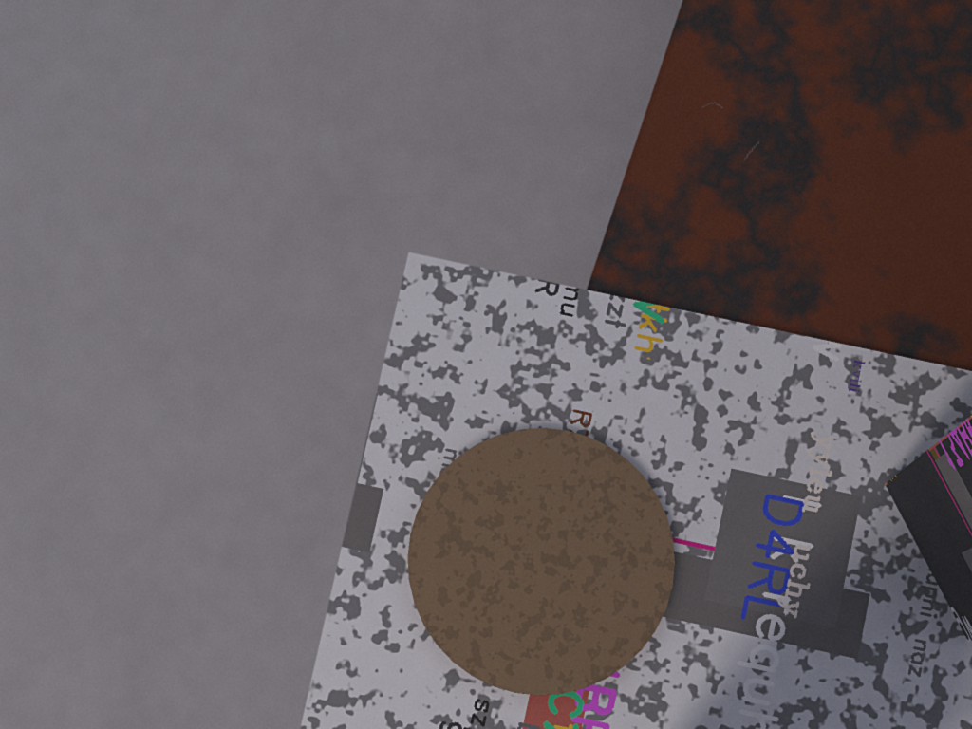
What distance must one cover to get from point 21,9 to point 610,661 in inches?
35.08

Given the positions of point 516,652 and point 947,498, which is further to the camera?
point 516,652

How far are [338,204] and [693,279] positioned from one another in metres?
0.735

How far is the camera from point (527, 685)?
81.6 centimetres

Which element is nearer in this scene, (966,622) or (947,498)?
(947,498)

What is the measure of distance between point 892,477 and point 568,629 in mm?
116

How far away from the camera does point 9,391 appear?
1.541 meters

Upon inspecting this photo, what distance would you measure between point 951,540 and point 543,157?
819 millimetres

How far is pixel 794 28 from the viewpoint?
856 millimetres

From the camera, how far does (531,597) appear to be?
2.691ft

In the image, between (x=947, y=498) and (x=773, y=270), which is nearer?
(x=947, y=498)

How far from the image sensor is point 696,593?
824mm

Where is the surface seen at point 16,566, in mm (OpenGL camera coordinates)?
(-285, -122, -1524)

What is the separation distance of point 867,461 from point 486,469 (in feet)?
0.412

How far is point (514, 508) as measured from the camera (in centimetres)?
82.5

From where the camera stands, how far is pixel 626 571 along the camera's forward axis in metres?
0.821

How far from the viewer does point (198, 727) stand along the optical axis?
1507 millimetres

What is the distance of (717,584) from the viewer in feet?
2.703

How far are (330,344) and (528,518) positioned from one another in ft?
2.392

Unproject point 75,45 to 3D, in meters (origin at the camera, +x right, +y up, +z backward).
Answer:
(-0.257, 0.200, -1.575)

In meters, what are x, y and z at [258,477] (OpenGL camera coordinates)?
(-0.138, -0.069, -1.530)
